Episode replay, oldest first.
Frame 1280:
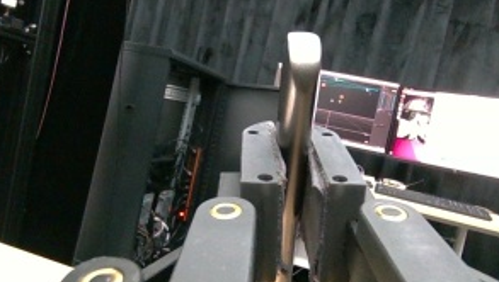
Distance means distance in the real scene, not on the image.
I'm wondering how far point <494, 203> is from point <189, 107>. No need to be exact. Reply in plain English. Around 1.7 m.
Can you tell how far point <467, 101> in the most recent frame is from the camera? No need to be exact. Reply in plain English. It's roughly 1.6 m from the lens.
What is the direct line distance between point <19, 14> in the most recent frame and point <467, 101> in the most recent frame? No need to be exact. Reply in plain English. Straight line: 1.8 m.
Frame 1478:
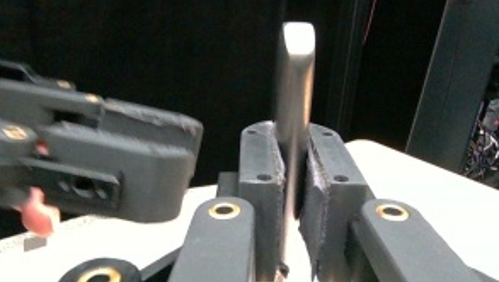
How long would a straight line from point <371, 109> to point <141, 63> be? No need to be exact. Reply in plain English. Approximately 0.9 m.
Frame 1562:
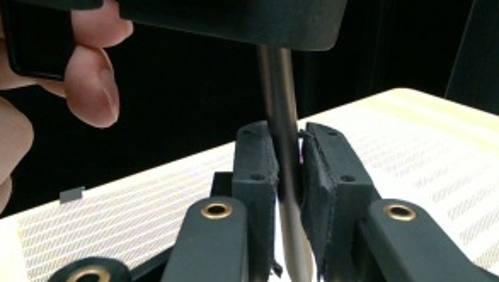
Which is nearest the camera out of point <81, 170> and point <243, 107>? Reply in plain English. Point <81, 170>, it seems.
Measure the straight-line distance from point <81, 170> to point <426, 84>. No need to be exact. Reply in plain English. Around 1.2 m.
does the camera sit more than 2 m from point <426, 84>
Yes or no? no
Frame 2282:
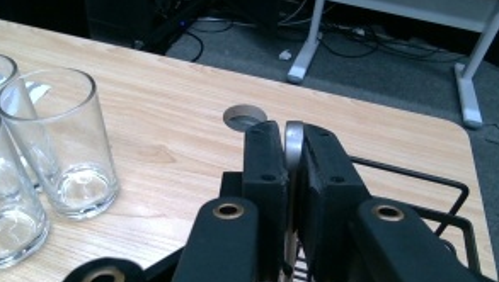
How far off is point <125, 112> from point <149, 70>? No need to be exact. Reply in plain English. ~0.1 m
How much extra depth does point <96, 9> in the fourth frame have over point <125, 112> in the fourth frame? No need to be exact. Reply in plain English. Something like 1.2 m.
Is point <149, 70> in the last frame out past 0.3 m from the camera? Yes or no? yes
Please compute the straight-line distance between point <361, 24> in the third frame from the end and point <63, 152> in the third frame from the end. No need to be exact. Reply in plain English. Around 1.4 m.
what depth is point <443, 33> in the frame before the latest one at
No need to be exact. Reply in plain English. Point <443, 33> in the frame before the latest one sits about 1.2 m away.
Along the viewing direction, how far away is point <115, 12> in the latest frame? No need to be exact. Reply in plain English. Point <115, 12> in the latest frame sits about 1.6 m away.
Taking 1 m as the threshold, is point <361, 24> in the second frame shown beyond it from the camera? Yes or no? yes
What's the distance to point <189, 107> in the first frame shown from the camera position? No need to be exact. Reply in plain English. Approximately 2.1 m.
